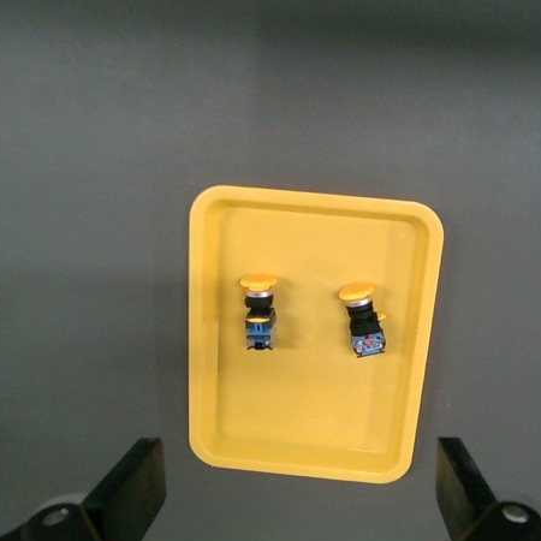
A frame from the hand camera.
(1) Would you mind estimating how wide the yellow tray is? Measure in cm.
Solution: ~26.6 cm
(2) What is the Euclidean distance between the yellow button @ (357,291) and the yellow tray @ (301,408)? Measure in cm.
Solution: ~17.1 cm
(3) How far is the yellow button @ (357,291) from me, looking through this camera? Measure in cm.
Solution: ~49.9 cm
